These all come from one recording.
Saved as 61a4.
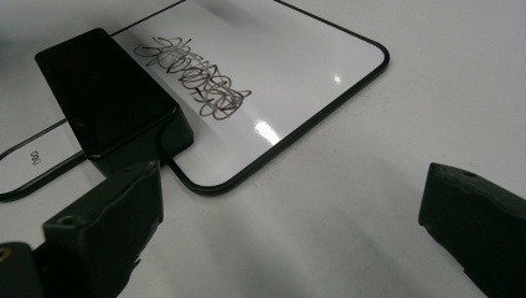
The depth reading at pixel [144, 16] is 26.6 cm.
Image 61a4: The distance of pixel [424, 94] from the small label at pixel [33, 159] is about 24.5 cm.
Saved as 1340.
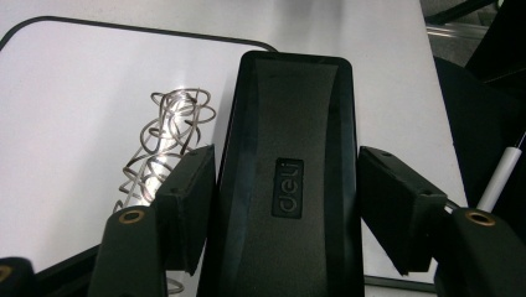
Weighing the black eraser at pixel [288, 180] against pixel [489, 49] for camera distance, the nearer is the black eraser at pixel [288, 180].
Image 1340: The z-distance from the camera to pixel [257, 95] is 9.8 cm.
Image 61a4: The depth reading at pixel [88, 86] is 15.3 cm.
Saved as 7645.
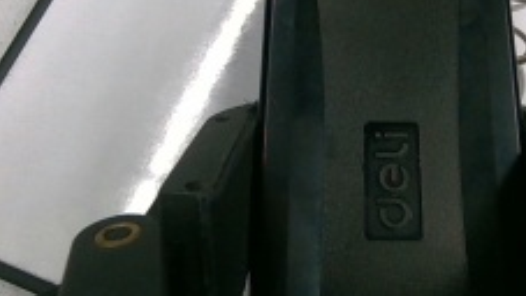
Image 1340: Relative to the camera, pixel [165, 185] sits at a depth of 6.9 cm.
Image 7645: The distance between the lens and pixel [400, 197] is 7.7 cm.
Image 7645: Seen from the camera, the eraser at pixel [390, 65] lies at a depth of 8.1 cm.
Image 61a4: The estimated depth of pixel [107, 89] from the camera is 14.9 cm.
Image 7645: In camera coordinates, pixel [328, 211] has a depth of 7.8 cm.
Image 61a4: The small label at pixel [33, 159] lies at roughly 16.6 cm from the camera.
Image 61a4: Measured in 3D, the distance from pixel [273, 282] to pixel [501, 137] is 13.9 cm.
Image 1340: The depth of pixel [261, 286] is 7.0 cm.
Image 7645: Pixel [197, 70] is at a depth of 12.9 cm.
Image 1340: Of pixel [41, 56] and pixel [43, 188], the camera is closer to pixel [43, 188].
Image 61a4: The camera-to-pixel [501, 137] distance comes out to 14.1 cm.
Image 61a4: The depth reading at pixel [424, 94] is 16.4 cm.
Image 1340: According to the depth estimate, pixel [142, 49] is 15.5 cm from the camera.
